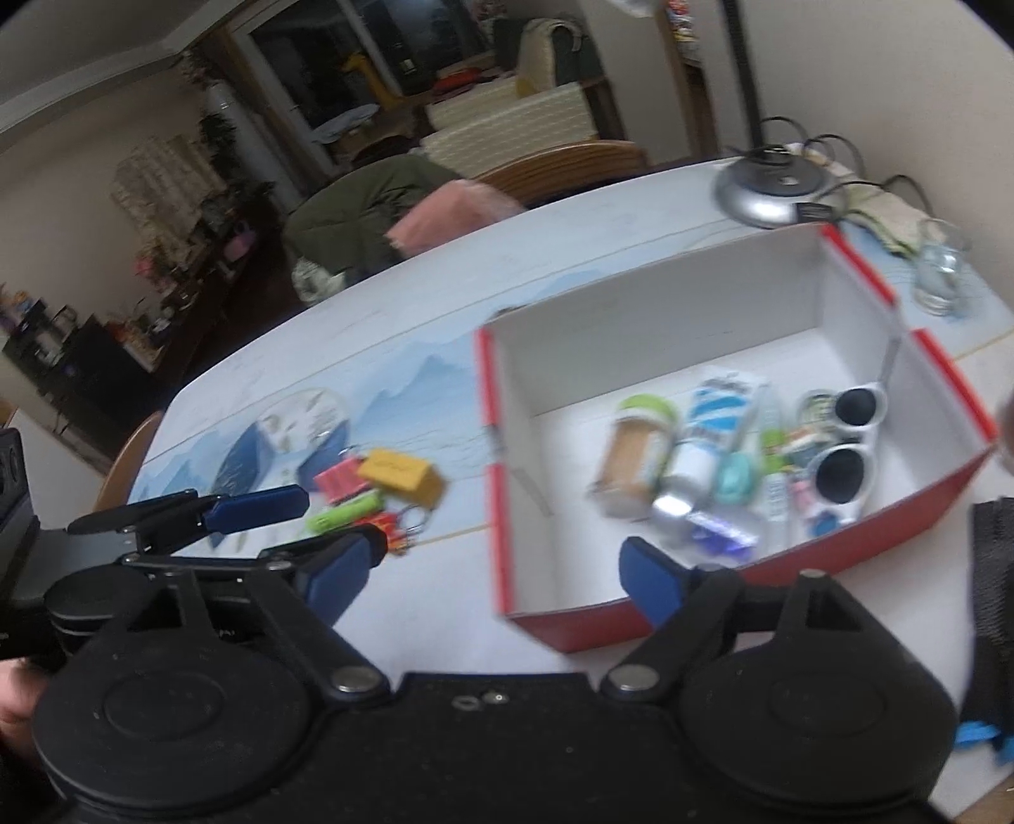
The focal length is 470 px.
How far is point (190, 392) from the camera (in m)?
0.795
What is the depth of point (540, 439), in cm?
39.8
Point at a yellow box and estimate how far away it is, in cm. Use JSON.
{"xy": [413, 479], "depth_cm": 38.4}
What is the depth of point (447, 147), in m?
1.726
